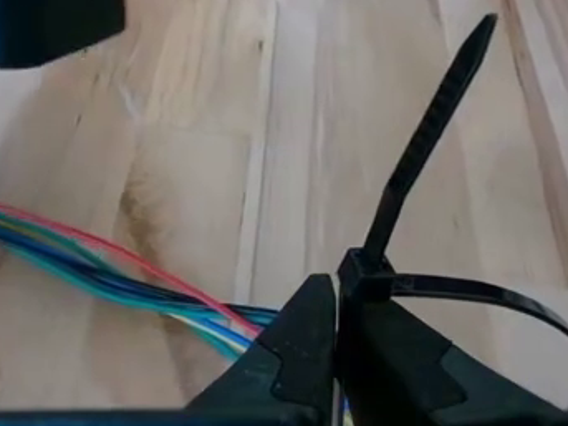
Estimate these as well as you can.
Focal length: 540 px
Distance of point (207,80) from the lens?
Answer:
About 24.6 cm
Find the distance between point (68,158) and the camera.
Answer:
About 21.5 cm
Please report the distance between the lens and point (98,158).
Answer:
About 21.6 cm
